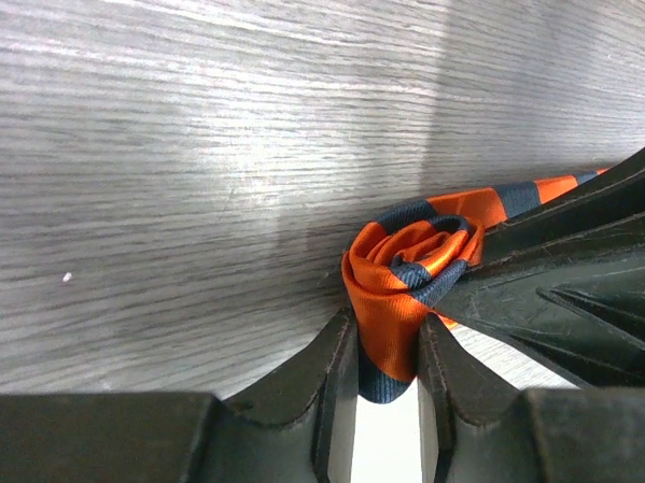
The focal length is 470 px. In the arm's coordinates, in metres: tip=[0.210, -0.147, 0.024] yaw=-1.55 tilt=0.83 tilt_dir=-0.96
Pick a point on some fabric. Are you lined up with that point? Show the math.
Fabric: pixel (417, 246)
Where the gripper would land if it went straight down: (357, 300)
Offset right in the image ≈ 0.006 m
Offset up in the image ≈ 0.026 m
Image right, in the arm's axes = (cos(yaw), sin(yaw)) = (cos(-1.55), sin(-1.55)) = (0.021, -1.000)
Image up, in the arm's axes = (-sin(yaw), cos(yaw)) = (1.000, 0.021)
Move = offset right × image right + offset up × image up = 0.006 × (0.021, -1.000) + 0.026 × (1.000, 0.021) = (0.026, -0.005) m
Target = tip + move = (0.210, -0.147) + (0.026, -0.005) = (0.236, -0.152) m
Distance to move = √(0.026² + (-0.005)²) = 0.026 m
Lined up (within 0.02 m)? 0.026 ≥ 0.02, so no
